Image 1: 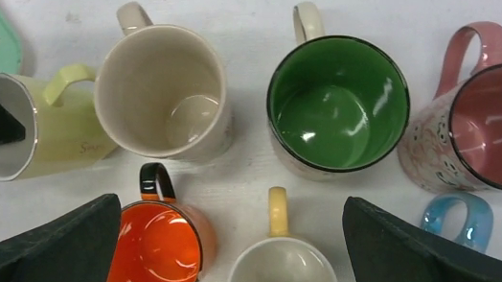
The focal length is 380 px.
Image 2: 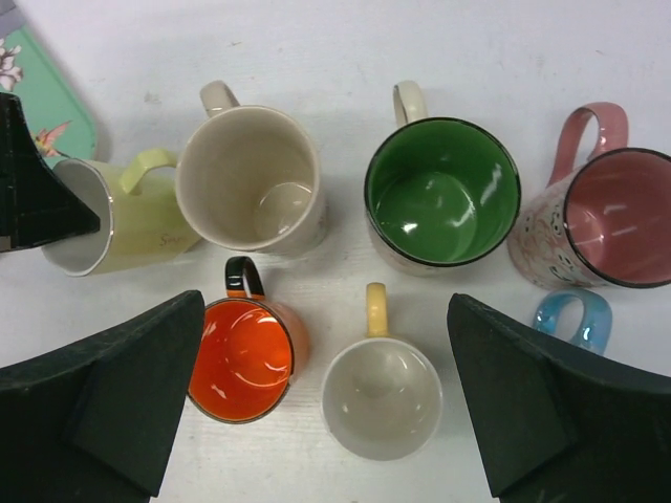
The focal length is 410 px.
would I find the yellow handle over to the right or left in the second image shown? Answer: left
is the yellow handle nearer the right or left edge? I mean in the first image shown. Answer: left
